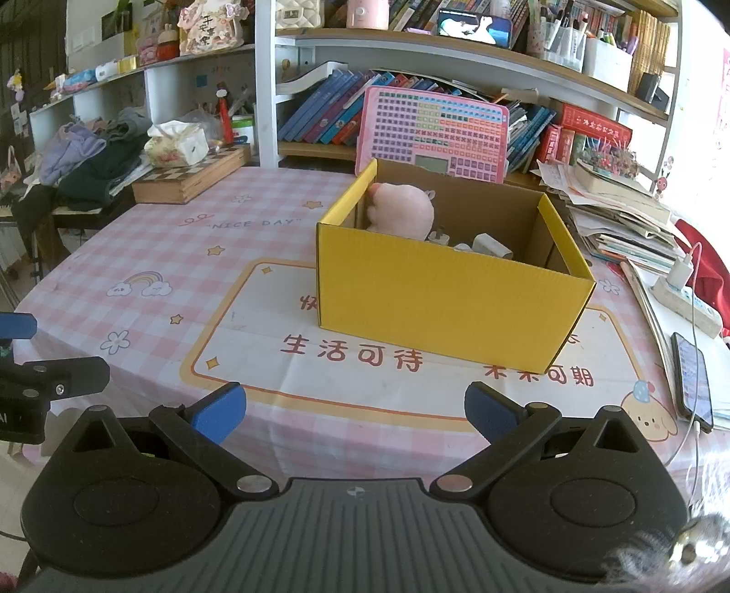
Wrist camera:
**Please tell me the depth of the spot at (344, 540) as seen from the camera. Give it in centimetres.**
4.2 cm from the camera.

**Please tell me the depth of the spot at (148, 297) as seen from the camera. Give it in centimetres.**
37.5 cm from the camera.

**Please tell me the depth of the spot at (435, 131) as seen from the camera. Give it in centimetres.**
64.8 cm from the camera.

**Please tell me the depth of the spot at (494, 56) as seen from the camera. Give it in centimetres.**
53.4 cm from the camera.

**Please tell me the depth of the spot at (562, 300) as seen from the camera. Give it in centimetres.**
25.1 cm from the camera.

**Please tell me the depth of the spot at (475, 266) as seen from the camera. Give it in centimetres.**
25.7 cm from the camera.

